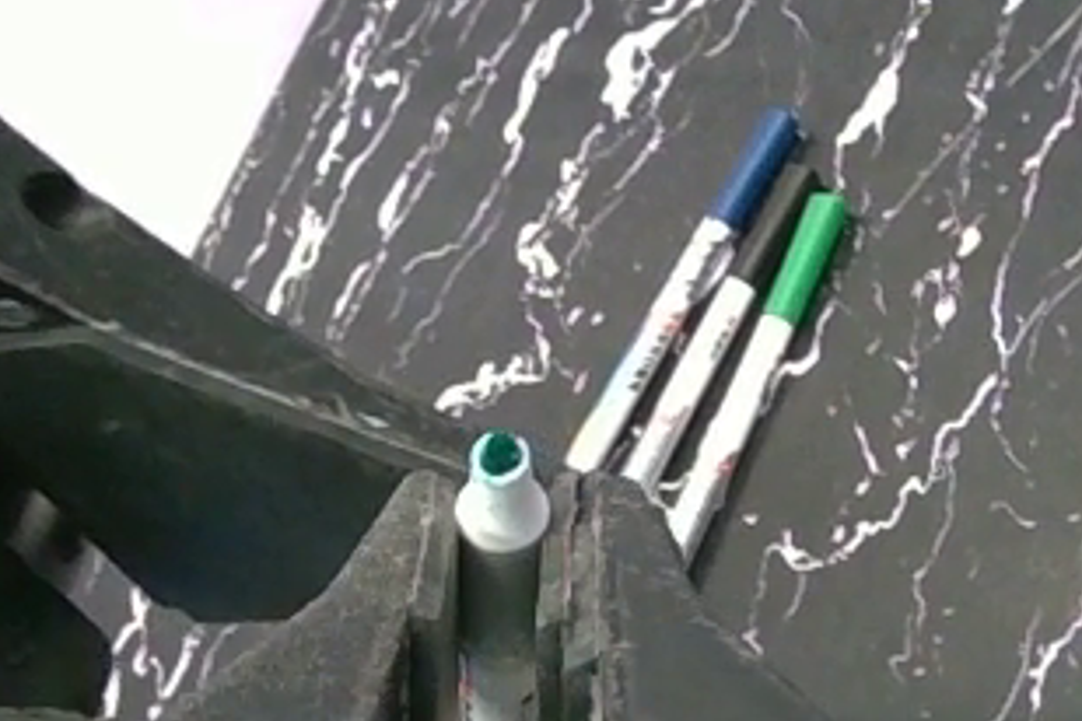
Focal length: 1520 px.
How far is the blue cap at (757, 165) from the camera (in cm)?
49.5
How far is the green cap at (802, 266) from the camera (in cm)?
47.2
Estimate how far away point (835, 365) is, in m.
0.45
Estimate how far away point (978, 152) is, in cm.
44.4
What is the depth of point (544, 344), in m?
0.54
